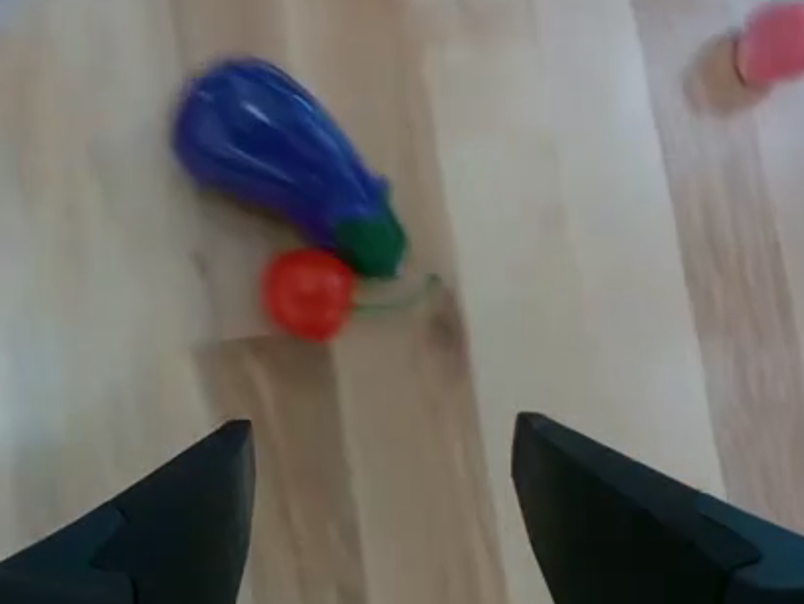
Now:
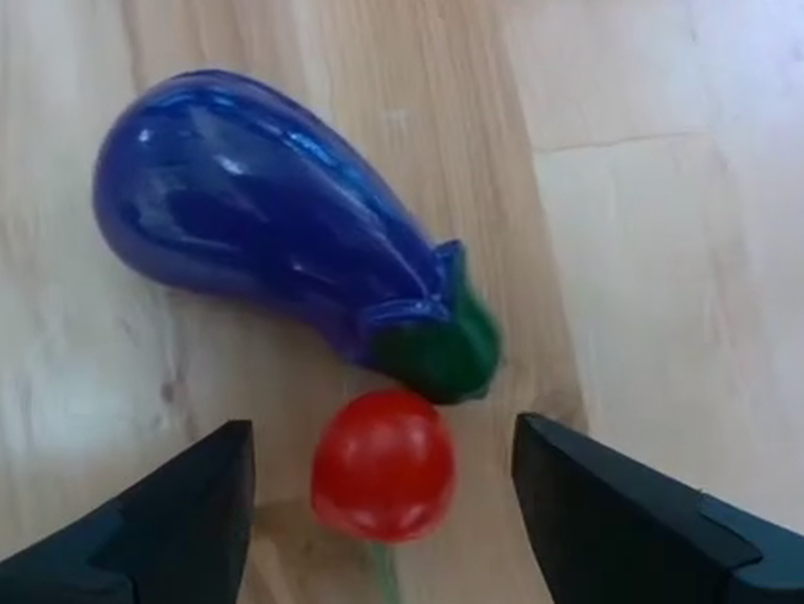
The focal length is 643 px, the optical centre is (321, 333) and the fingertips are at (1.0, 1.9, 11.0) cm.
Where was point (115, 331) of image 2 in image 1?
[166, 217]
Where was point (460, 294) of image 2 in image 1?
[385, 206]
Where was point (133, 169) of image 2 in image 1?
[196, 114]
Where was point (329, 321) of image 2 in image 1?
[306, 214]
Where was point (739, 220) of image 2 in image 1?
[562, 197]
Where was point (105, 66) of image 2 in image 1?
[162, 44]
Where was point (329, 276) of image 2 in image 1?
[309, 186]
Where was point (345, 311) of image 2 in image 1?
[314, 207]
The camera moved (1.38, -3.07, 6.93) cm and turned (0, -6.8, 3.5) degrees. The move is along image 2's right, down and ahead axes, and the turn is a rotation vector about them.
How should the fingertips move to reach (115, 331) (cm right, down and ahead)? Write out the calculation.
Same point in image 1: (166, 217)
Lens distortion: small
Without the rotation = (166, 217) rotated by (0, 6.8, -3.5) degrees = (238, 227)
Disparity in x = 238 - 115 = 123 px
Pixels from centre = 238 - 321 = -83 px
Depth = (focal length * move right - pixels from centre * move ahead) / disparity = (643 * 1.38 - (-83) * 6.93) / 123 = (887.34 - (-575.19)) / 123 = 1462.53 / 123 = 11.9 cm
Right of the camera = (x - centre x) * depth / focal length = (115 - 321) * 11.9 / 643 = -3.8 cm
Down from the camera = (y - centre y) * depth / focal length = (331 - 333) * 11.9 / 643 = 0.0 cm
Offset = (right, down, depth) - fingertips = (-3.8, 0.0, 11.9) - (1.0, 1.9, 11.0) = (-4.8, -1.9, 0.9) cm
Between the fingers? no
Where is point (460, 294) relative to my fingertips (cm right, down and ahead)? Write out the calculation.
Same point in image 1: (385, 206)
Lens distortion: small
Without the rotation = (385, 206) rotated by (0, 6.8, -3.5) degrees = (455, 198)
Disparity in y = 198 - 294 = -96 px
Pixels from centre = 198 - 333 = -135 px
Depth = (focal length * move down - pixels from centre * move ahead) / disparity = (643 * (-3.07) - (-135) * 6.93) / (-96) = (-1974.01 - (-935.55)) / (-96) = -1038.46 / (-96) = 10.8 cm
Right of the camera = (x - centre x) * depth / focal length = (460 - 321) * 10.8 / 643 = 2.3 cm
Down from the camera = (y - centre y) * depth / focal length = (294 - 333) * 10.8 / 643 = -0.7 cm
Offset = (right, down, depth) - fingertips = (2.3, -0.7, 10.8) - (1.0, 1.9, 11.0) = (1.3, -2.6, -0.2) cm
Between the fingers? no
